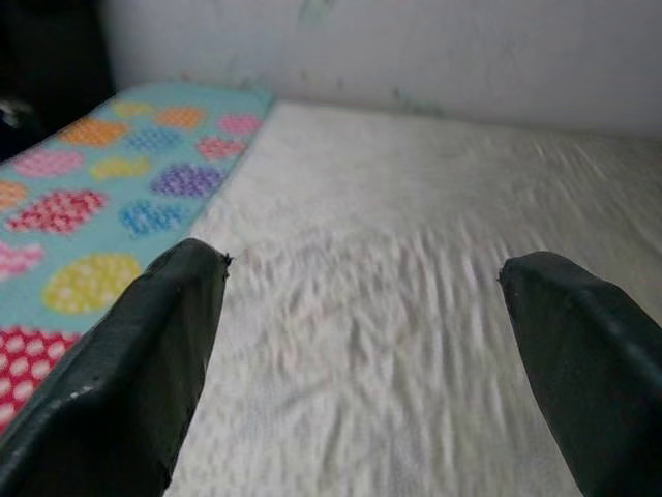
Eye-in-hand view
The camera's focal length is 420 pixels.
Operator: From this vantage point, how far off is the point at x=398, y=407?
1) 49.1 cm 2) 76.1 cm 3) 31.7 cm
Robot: 1
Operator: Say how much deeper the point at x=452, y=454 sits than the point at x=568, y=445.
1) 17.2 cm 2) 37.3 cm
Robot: 2
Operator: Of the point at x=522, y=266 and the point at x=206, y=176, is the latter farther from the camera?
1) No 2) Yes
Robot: 2
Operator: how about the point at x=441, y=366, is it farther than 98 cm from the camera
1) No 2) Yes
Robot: 1
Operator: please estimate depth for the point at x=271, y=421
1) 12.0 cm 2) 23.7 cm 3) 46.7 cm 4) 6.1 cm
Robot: 3
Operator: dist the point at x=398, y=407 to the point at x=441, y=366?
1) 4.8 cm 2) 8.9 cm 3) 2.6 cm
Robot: 2
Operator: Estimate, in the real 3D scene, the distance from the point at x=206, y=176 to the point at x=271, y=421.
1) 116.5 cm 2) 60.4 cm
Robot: 2
